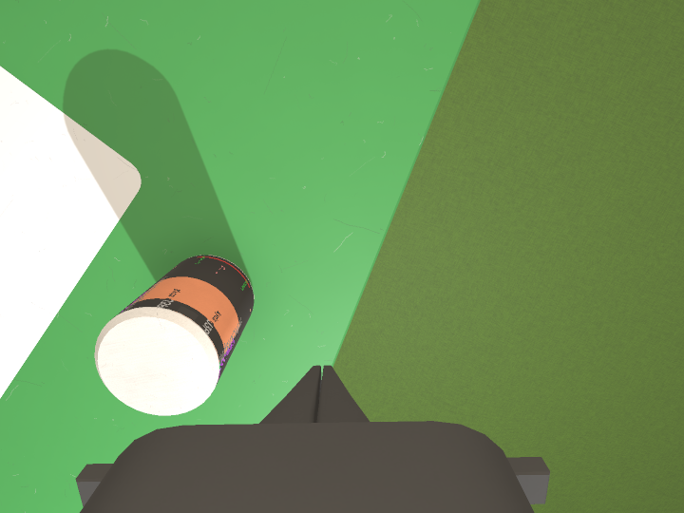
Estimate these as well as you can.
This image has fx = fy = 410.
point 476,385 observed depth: 56.9 inches
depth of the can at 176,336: 9.3 inches
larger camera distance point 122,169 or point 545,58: point 545,58
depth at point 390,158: 12.3 inches
